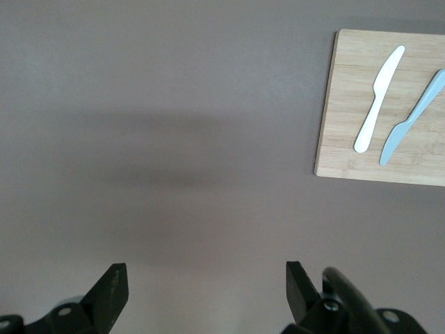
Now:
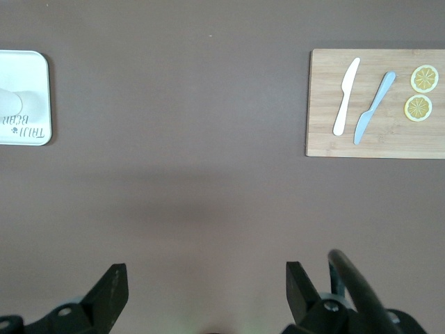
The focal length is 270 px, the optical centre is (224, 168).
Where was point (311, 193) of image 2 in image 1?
[316, 221]
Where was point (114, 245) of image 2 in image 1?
[68, 266]
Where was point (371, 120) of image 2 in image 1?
[407, 134]
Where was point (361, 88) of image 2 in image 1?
[400, 89]
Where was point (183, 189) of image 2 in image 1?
[153, 206]
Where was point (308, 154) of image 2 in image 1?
[317, 173]
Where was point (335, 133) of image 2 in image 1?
[357, 149]
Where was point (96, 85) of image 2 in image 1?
[35, 62]
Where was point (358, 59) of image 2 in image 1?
[402, 48]
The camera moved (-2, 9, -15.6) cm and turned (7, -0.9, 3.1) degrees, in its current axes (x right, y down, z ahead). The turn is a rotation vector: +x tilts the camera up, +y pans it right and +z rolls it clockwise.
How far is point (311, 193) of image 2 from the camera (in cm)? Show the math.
Same point in image 1: (316, 221)
Lens distortion: small
Without the rotation = (316, 221) rotated by (-7, 0.9, -3.1) degrees = (327, 251)
Disparity in y = 251 - 193 = 58 px
Pixels from centre = 251 - 168 = 83 px
Depth = (focal length * move down - pixels from centre * move ahead) / disparity = (270 * 9 - 83 * (-15.6)) / 58 = (2430 - (-1294.8)) / 58 = 3724.8 / 58 = 64.2 cm
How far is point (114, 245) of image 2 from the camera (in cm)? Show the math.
Same point in image 1: (68, 266)
Lens distortion: small
Without the rotation = (68, 266) rotated by (-7, 0.9, -3.1) degrees = (72, 313)
Disparity in y = 313 - 245 = 68 px
Pixels from centre = 313 - 168 = 145 px
Depth = (focal length * move down - pixels from centre * move ahead) / disparity = (270 * 9 - 145 * (-15.6)) / 68 = (2430 - (-2262)) / 68 = 4692 / 68 = 69.0 cm
